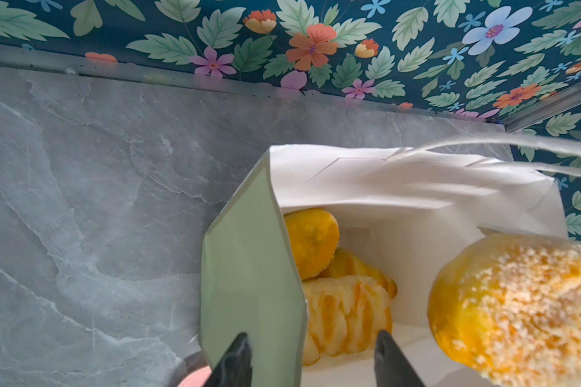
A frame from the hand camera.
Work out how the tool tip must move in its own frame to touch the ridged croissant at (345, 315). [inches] 1.1 inches right; 4.8 inches down; 4.6 inches forward
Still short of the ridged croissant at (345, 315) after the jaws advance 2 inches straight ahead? Yes
